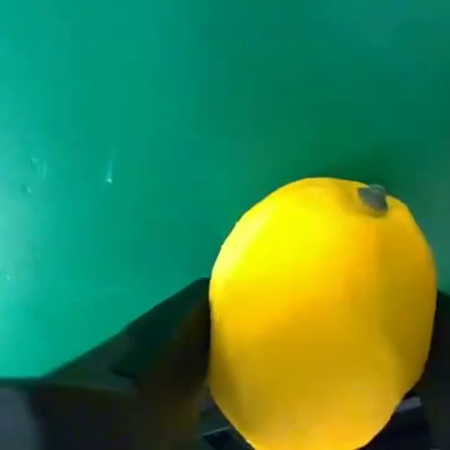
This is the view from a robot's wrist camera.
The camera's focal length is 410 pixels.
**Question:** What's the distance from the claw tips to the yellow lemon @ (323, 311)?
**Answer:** The fingertips are 3.0 cm from the yellow lemon @ (323, 311).

